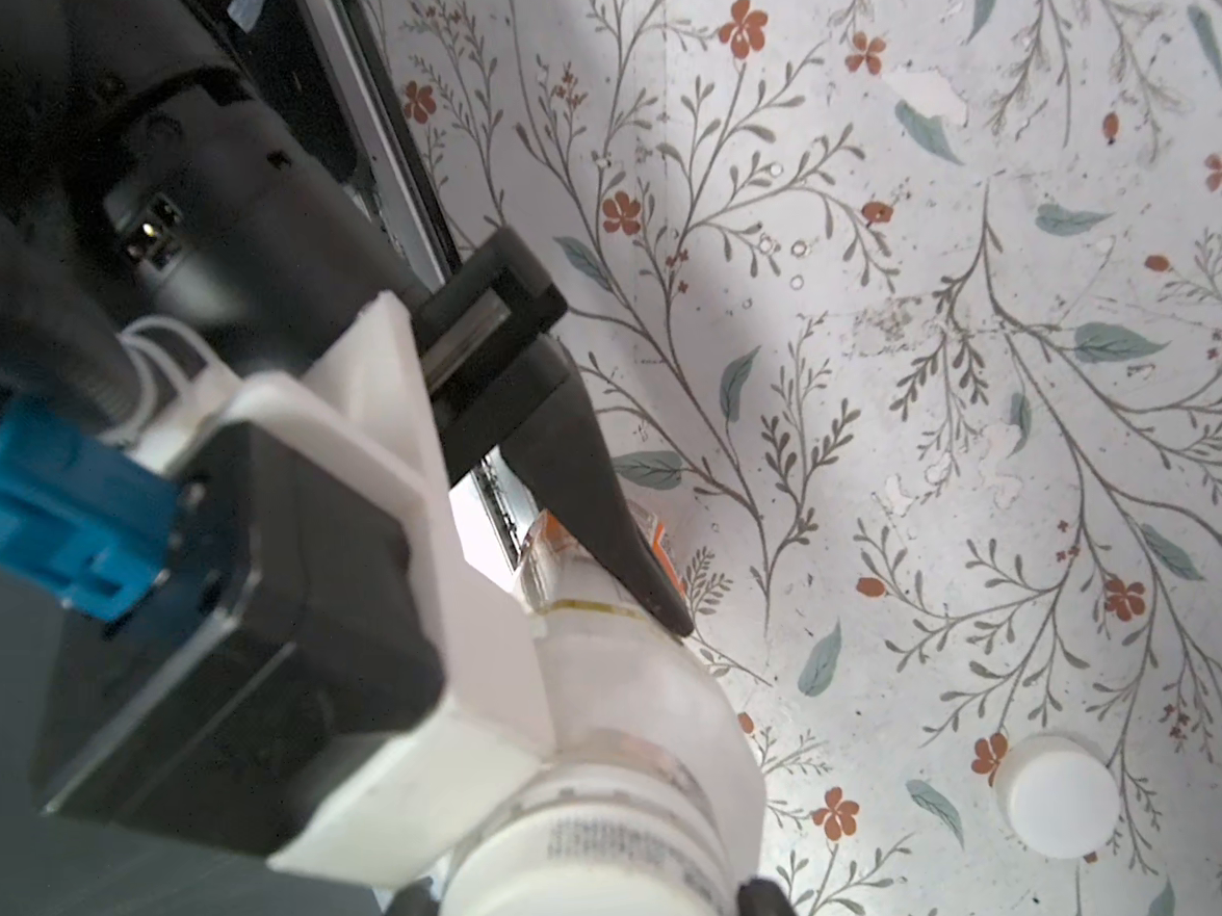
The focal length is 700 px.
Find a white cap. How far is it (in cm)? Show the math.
Location: (1057, 786)
Edges: (1010, 823), (1107, 768)
Size in pixels = sqrt((1107 - 1010)^2 + (823 - 768)^2) = 112 px
True size ≈ 3.9 cm
Depth = focal length * true size / size in pixels = 700 * 3.9 / 112 = 24.4 cm
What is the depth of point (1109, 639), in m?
0.263
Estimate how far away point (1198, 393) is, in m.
0.254
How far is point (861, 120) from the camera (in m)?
0.262
